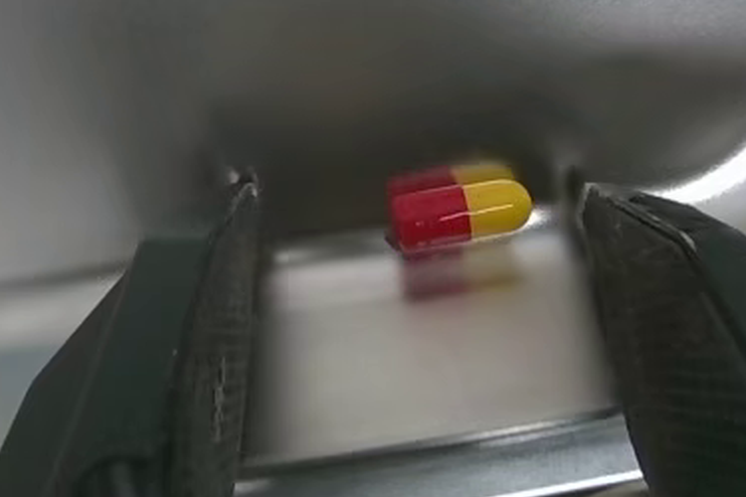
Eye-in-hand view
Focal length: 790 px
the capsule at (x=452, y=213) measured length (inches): 0.7
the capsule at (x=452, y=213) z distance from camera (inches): 4.1
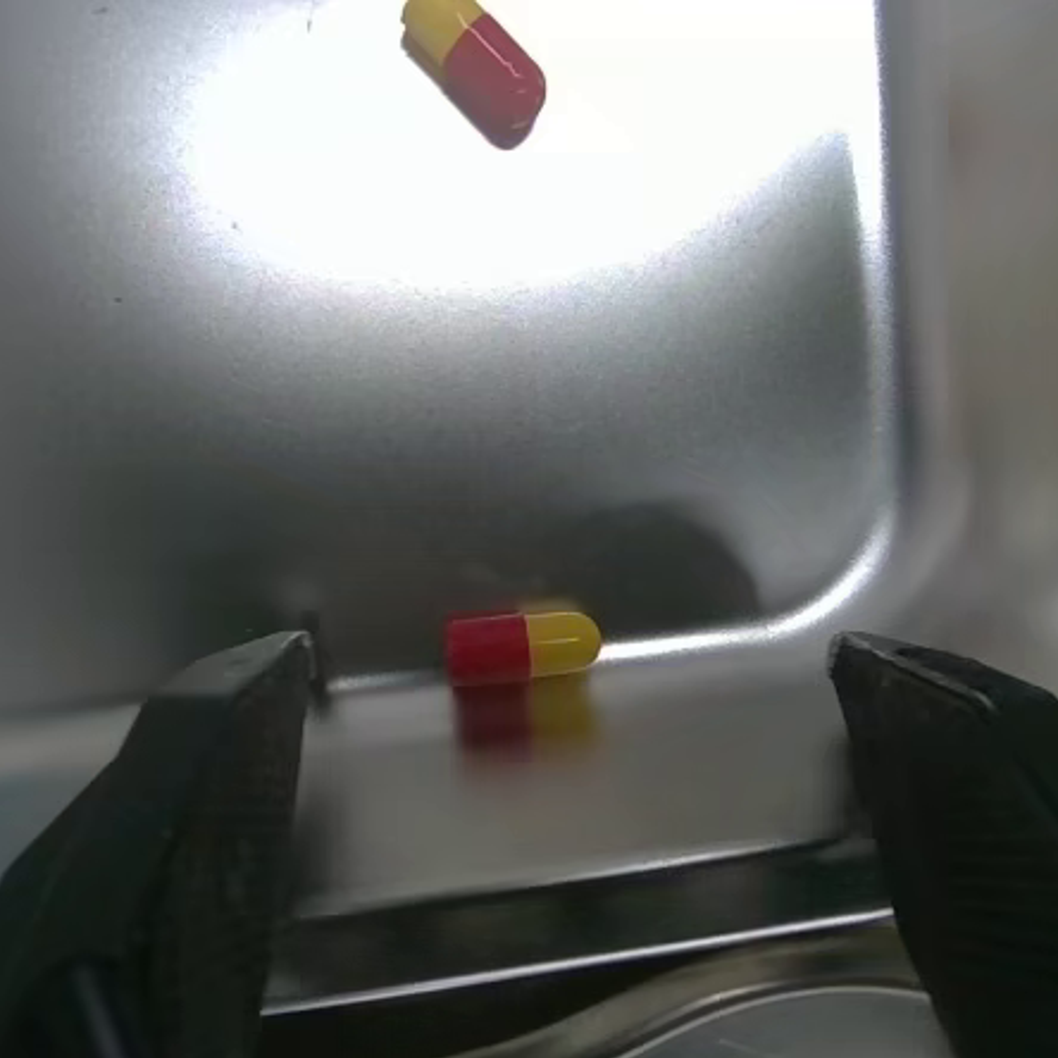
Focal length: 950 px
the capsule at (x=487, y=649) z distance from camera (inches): 4.4
